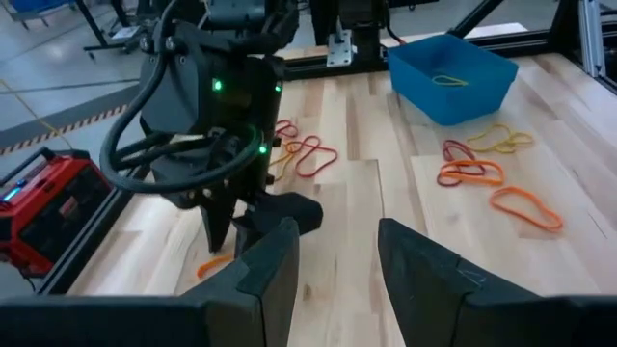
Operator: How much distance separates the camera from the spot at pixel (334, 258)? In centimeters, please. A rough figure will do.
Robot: roughly 33 cm
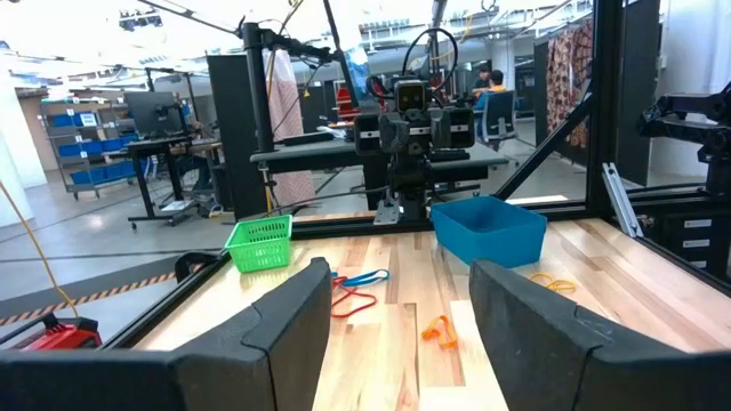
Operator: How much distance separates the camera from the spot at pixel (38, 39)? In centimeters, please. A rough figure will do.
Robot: roughly 467 cm
